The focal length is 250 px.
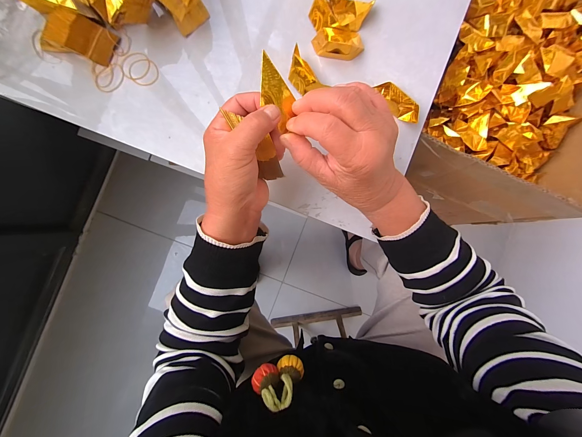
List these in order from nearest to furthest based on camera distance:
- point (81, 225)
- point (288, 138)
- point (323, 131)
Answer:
point (323, 131) < point (288, 138) < point (81, 225)

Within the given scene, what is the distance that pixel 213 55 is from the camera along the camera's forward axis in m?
0.342

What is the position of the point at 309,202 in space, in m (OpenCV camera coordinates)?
(0.025, -0.022, 0.336)

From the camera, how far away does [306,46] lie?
1.114ft

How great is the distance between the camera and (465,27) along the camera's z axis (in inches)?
17.05

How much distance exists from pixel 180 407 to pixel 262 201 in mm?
206

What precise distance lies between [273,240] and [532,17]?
2.498 feet

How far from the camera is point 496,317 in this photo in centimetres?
26.0

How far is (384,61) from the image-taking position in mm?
341

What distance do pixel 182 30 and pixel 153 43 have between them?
1.83 inches

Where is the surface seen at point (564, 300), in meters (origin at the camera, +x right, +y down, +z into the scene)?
(0.893, 0.266, 0.810)

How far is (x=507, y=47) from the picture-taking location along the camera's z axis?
1.396ft

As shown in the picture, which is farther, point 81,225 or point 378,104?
point 81,225

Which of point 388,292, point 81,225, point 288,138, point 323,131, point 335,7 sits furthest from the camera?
point 81,225

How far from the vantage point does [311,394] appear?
251mm

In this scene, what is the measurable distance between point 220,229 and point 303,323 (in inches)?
27.00

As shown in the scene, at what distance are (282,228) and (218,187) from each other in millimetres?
623

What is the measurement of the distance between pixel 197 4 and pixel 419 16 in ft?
0.988

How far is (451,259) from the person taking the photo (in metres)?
0.283

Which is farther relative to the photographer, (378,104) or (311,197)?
(311,197)

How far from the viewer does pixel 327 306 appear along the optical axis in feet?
2.809

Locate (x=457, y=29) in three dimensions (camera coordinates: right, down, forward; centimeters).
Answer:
(23.1, -26.4, 34.5)

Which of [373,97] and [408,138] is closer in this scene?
[373,97]
